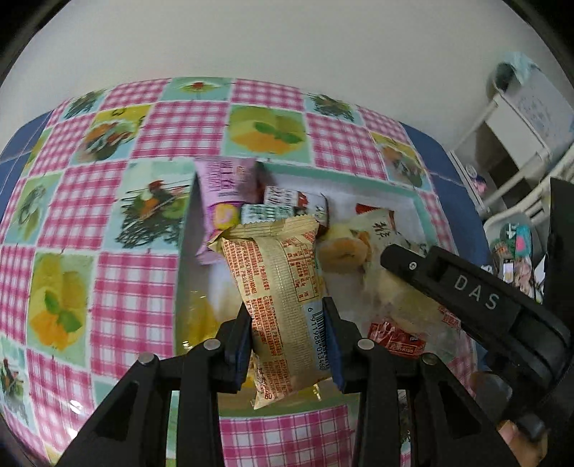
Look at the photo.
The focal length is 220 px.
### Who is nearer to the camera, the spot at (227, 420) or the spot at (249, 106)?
The spot at (227, 420)

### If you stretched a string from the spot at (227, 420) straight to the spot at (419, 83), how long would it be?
About 648 millimeters

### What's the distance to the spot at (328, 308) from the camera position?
About 102 millimeters

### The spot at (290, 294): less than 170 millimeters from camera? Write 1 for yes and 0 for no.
1

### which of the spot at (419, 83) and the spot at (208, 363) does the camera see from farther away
The spot at (419, 83)

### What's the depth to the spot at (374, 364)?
About 64 millimeters

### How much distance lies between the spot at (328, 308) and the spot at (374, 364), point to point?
About 41 millimeters

